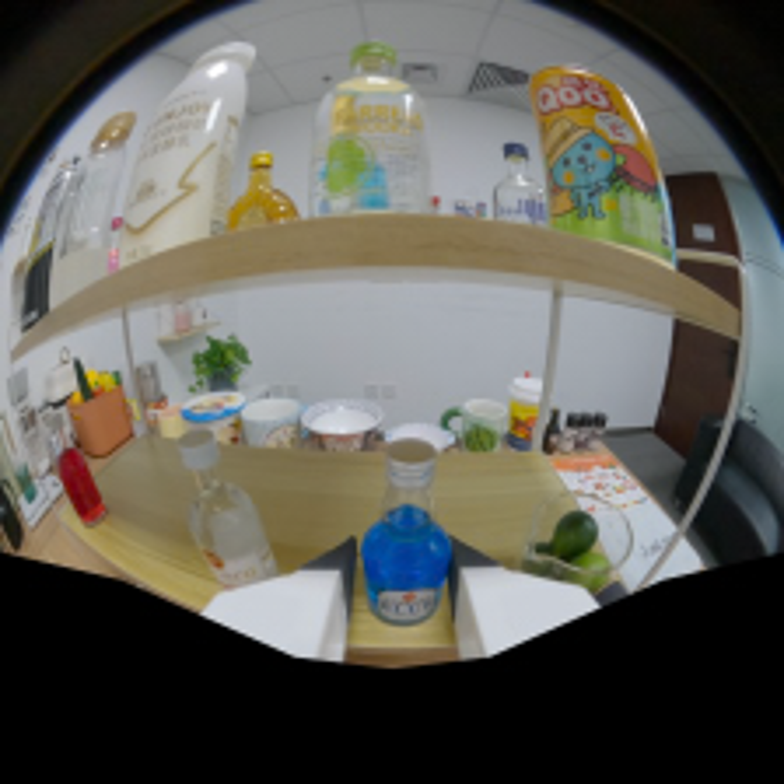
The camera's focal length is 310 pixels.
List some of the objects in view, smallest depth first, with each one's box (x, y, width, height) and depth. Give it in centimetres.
1. glass bowl: [522, 490, 112, 105], 10.9 cm
2. clear glass bottle: [178, 430, 98, 158], 11.3 cm
3. green avocado: [550, 511, 48, 49], 12.1 cm
4. clear glass bottle: [494, 144, 52, 80], 14.7 cm
5. clear glass bottle: [228, 150, 73, 81], 16.1 cm
6. green handled mug: [441, 399, 67, 53], 53.3 cm
7. white bowl: [301, 399, 84, 53], 55.5 cm
8. white bowl: [385, 424, 70, 28], 58.3 cm
9. green potted plant: [189, 332, 63, 60], 124.3 cm

